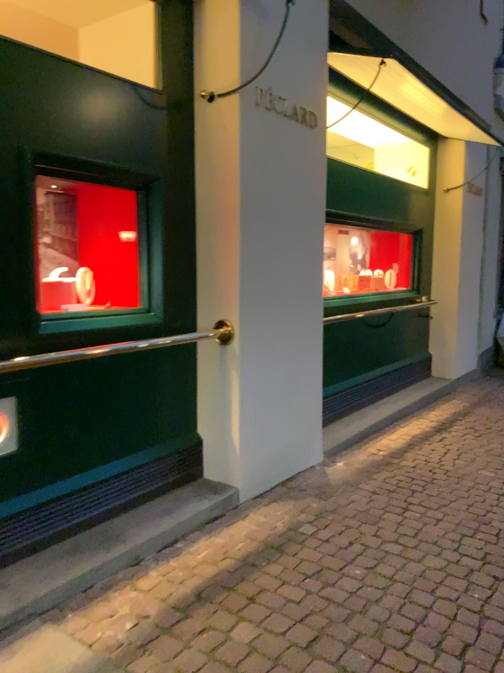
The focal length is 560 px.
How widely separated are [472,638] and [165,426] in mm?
1776

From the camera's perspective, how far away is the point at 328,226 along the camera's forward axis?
460 cm

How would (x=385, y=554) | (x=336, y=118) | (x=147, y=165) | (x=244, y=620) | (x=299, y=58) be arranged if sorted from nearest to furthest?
(x=244, y=620), (x=385, y=554), (x=147, y=165), (x=299, y=58), (x=336, y=118)

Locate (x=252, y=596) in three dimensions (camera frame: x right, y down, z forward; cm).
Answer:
(0, 109, 228)

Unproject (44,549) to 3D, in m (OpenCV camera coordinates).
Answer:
(-0.89, 0.95, 2.40)

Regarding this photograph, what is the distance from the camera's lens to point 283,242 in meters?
3.43

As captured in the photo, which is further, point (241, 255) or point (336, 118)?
point (336, 118)

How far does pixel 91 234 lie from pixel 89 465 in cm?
131

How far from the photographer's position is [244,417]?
3.22 meters

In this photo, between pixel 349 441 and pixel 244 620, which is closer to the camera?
pixel 244 620

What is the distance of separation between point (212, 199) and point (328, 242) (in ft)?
5.87

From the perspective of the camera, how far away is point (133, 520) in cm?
274

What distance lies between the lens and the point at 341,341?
484 cm

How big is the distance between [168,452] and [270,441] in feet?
2.25

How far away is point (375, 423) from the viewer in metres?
4.78

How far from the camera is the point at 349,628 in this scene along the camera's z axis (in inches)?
83.3

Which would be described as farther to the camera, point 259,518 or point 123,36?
point 123,36

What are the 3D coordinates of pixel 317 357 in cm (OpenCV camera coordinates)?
(45, 19, 375)

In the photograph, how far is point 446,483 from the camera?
3607 millimetres

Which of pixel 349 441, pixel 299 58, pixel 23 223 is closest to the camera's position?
pixel 23 223

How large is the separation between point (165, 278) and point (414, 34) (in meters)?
3.39

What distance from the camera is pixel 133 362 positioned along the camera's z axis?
291 cm

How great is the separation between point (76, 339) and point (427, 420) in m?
3.40
